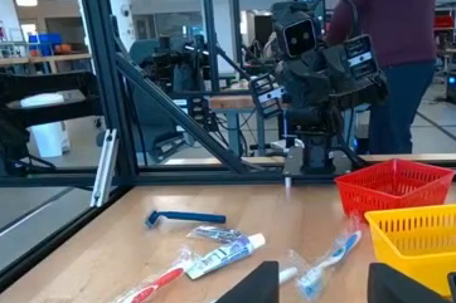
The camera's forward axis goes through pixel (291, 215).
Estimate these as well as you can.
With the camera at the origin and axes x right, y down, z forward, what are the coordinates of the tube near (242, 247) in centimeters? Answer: -5.6, 4.1, 49.2
